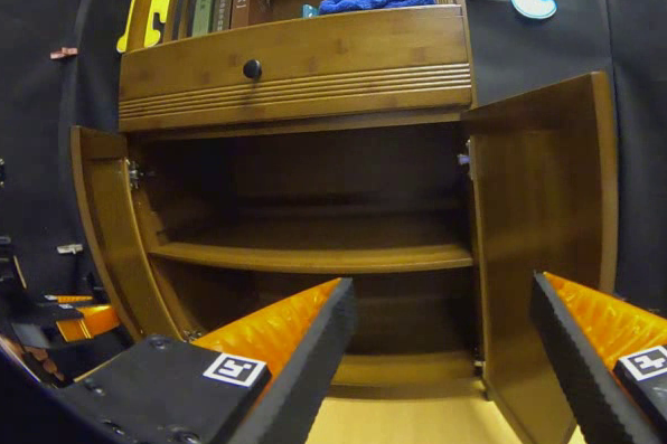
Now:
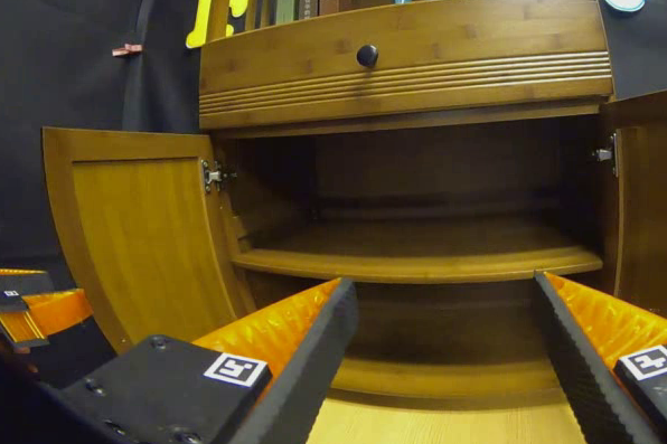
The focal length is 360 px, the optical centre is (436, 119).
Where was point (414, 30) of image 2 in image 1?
[294, 45]
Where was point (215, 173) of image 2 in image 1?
[133, 172]
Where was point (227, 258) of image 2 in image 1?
[147, 250]
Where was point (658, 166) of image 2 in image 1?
[498, 170]
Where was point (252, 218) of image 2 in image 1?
[168, 214]
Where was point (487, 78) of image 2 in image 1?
[356, 89]
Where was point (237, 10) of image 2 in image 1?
[163, 16]
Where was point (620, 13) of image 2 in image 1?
[529, 21]
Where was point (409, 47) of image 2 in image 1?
[288, 61]
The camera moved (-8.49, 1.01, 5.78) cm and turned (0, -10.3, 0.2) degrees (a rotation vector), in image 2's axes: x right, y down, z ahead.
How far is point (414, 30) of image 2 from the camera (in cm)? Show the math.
Match in image 1: (294, 45)
Lens distortion: too large to triangulate
Depth ≈ 43.7 cm
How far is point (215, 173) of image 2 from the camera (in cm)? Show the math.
Match in image 1: (133, 172)
Lens distortion: too large to triangulate
Depth ≈ 45.8 cm
